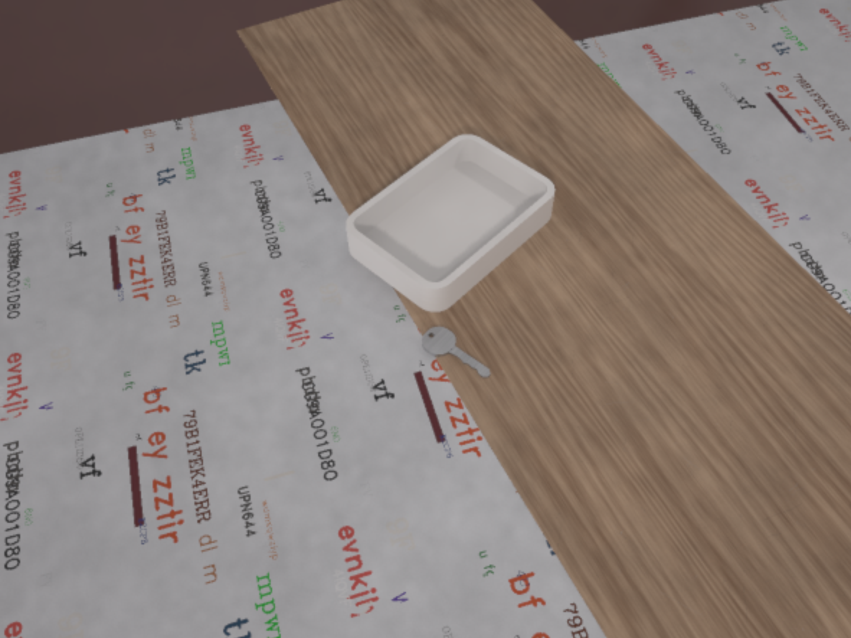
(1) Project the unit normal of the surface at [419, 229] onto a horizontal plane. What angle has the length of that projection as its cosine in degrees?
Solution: 90°
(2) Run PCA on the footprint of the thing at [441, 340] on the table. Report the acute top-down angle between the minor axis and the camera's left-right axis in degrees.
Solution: 48°
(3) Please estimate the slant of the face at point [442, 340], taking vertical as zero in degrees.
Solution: 90°
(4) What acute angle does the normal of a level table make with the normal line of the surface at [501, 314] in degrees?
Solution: 0°
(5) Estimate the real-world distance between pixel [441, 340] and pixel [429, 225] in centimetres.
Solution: 11 cm
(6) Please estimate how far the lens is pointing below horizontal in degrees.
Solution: 54°
